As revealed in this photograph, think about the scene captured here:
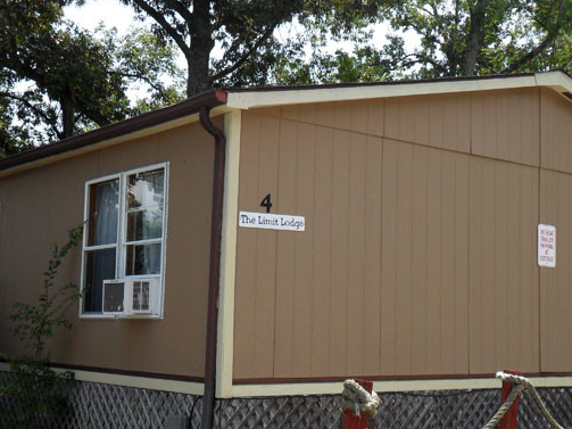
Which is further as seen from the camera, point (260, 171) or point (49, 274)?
point (49, 274)

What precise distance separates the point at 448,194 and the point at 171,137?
278 cm

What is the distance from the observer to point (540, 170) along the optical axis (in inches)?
360

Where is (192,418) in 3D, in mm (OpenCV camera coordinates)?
(-753, 1651, 6800)

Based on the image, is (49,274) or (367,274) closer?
(367,274)

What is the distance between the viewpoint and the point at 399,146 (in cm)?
791

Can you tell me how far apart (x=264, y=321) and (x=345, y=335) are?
843 mm

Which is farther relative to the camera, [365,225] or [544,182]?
[544,182]

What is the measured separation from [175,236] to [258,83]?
1350 cm

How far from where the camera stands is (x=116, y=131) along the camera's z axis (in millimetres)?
7990

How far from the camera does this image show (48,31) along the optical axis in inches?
733

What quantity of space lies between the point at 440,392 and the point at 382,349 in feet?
2.81

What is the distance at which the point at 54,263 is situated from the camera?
8.80 metres

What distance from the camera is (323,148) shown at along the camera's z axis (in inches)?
289

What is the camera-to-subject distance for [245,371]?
6.68 meters

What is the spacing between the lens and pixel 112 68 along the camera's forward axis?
2077cm

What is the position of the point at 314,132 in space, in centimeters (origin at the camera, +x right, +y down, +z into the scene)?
(25, -72, 729)

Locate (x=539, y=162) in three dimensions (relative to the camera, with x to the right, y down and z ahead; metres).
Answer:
(2.84, -0.59, 9.15)

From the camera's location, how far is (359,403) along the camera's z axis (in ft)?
16.4

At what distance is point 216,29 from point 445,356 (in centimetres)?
1382

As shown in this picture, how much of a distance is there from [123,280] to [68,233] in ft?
5.22
